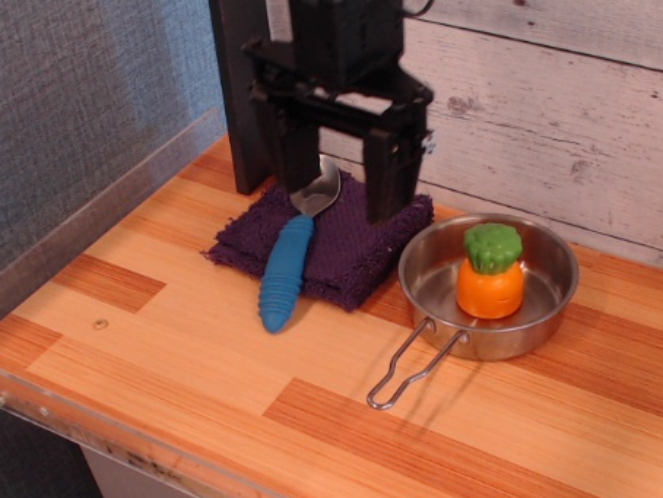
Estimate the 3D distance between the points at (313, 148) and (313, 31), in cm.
7.8
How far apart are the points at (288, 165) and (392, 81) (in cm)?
7.6
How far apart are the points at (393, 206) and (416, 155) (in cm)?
3.8
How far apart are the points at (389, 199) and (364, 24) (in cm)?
7.4
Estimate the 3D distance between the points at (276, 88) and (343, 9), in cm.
6.3
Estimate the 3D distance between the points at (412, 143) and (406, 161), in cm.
1.4
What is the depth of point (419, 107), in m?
0.37
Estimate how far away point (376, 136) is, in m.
0.38
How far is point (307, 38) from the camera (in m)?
0.37
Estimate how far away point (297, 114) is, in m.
0.41
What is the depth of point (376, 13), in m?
0.38
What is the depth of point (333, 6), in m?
0.35
